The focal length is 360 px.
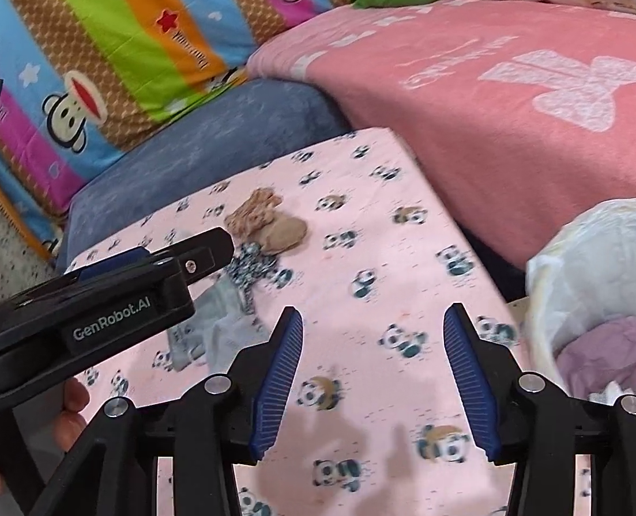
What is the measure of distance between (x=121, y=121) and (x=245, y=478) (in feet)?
3.141

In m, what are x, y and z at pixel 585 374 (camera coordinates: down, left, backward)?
(0.144, -0.300, -0.312)

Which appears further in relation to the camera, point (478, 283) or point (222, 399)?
point (478, 283)

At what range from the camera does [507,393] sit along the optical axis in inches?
2.93

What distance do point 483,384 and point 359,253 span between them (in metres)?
0.268

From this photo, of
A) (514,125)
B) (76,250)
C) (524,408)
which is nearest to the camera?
(524,408)

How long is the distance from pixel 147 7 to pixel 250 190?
2.290 feet

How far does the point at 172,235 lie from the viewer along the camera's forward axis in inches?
19.42

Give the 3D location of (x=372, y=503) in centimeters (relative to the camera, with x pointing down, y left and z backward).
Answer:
(16.3, -2.9, -19.4)

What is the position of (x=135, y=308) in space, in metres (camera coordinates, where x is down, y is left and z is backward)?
(0.016, 0.057, -0.100)

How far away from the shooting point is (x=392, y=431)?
0.223 metres

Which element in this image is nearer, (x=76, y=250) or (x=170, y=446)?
(x=170, y=446)

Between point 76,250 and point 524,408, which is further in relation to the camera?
point 76,250

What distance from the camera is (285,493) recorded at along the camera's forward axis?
217 millimetres

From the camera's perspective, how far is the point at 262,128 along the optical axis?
72.4 cm

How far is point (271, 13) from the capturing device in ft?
2.963

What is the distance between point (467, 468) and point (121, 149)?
3.511 ft

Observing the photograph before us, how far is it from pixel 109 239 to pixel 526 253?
2.298ft

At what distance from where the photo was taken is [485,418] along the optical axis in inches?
2.85

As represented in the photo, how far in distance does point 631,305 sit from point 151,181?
84.1 centimetres

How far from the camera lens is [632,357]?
10.75 inches

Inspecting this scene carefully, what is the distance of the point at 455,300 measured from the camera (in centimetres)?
27.1

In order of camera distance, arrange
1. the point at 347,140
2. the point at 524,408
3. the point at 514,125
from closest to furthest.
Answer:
the point at 524,408, the point at 514,125, the point at 347,140
